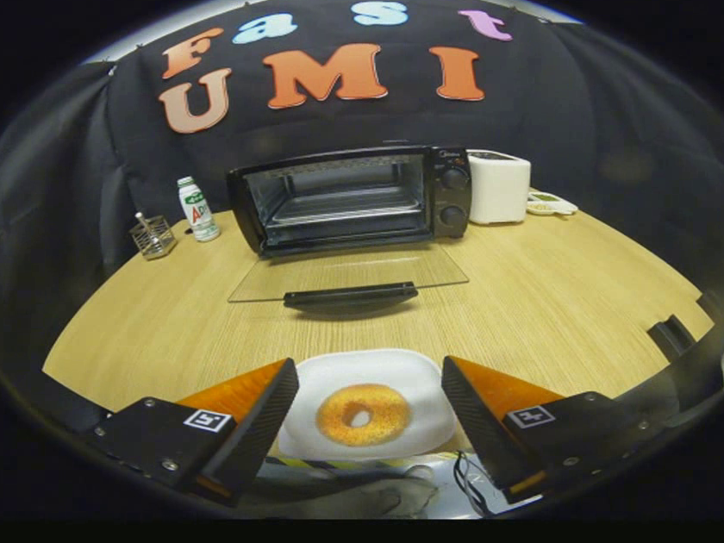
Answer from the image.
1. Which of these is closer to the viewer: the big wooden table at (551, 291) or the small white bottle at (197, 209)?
big wooden table
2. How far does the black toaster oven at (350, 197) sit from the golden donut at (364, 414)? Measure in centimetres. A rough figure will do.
42
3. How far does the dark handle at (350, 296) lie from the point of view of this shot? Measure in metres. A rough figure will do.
0.30
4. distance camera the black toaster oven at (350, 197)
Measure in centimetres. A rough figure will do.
51
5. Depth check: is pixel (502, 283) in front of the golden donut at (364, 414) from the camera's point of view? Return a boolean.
false
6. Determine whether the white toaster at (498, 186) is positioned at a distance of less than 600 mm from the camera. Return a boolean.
true
